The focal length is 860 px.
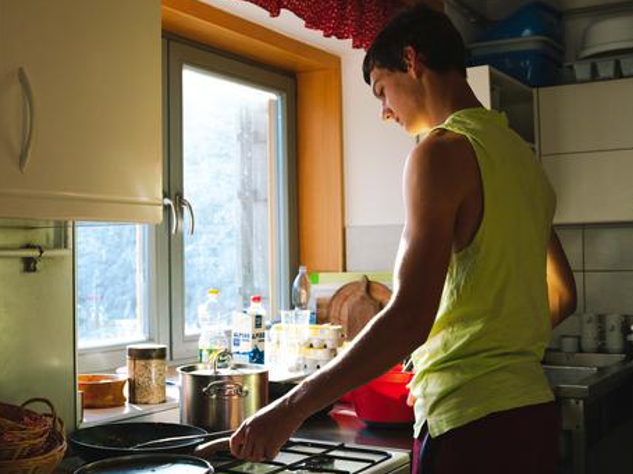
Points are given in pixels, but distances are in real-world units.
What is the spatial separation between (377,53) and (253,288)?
1.49m

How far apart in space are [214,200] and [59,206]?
147 cm

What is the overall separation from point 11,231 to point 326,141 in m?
1.74

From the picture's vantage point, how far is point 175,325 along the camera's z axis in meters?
2.60

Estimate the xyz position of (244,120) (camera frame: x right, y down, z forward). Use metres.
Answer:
(-0.26, -0.42, 3.03)

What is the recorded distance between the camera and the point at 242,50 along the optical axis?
2.90 metres

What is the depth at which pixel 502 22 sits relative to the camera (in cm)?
359

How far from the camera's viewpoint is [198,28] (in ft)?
8.48

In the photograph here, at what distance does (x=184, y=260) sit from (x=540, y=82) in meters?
1.72

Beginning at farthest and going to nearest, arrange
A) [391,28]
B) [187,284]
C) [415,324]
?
[187,284] → [391,28] → [415,324]

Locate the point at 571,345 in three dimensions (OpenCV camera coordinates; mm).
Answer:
(1023, 436, 3518)

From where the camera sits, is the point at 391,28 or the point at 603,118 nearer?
the point at 391,28

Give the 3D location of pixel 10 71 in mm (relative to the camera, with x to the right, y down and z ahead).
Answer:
(-475, -257, 1302)

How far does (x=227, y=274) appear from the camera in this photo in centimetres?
291

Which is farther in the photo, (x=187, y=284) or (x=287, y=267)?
(x=287, y=267)

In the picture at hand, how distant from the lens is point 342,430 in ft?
6.98

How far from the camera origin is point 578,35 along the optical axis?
12.4 feet

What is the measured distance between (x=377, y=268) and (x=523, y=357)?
1.64 metres

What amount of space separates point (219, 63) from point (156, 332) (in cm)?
92

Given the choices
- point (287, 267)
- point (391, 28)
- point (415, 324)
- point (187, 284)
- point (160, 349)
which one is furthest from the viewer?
point (287, 267)

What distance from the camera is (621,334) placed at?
3459 mm

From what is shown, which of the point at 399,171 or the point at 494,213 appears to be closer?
the point at 494,213

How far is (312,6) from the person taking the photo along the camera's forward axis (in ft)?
8.35
